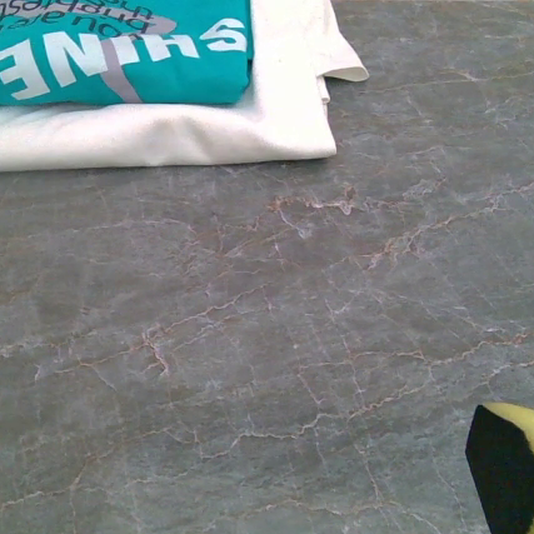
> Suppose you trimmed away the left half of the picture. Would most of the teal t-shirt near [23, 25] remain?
no
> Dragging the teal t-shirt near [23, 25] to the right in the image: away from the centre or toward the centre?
toward the centre
